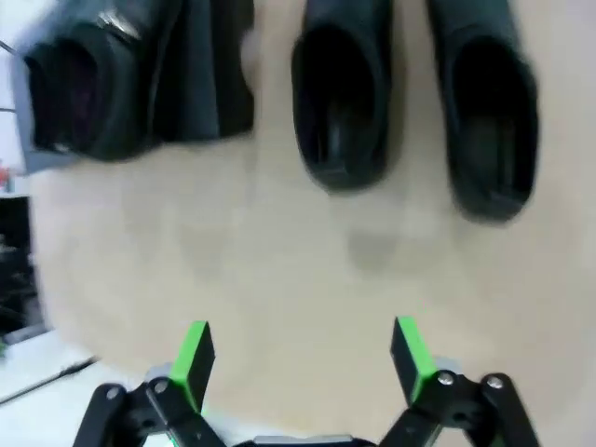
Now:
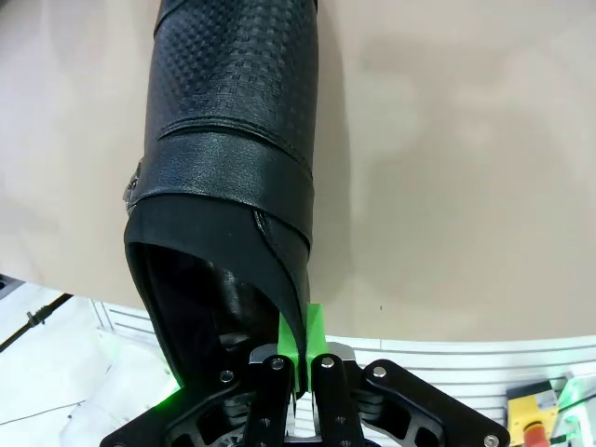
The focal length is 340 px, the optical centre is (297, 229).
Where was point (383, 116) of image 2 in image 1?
[297, 322]
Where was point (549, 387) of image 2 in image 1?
out of view
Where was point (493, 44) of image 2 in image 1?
[358, 290]
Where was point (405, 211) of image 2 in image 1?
[308, 368]
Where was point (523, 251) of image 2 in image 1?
[378, 397]
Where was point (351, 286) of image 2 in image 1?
[282, 400]
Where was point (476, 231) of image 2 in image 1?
[347, 383]
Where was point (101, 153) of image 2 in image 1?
[153, 300]
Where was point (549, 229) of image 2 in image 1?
[394, 387]
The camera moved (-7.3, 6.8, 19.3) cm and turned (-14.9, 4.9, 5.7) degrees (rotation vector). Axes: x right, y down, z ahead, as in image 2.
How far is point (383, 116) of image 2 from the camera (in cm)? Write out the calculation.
In image 1: (297, 322)
Lens distortion: too large to triangulate
Depth ≈ 17.7 cm
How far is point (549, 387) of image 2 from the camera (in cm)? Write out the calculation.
In image 1: out of view, so can't triangulate
Depth ≈ 35.1 cm
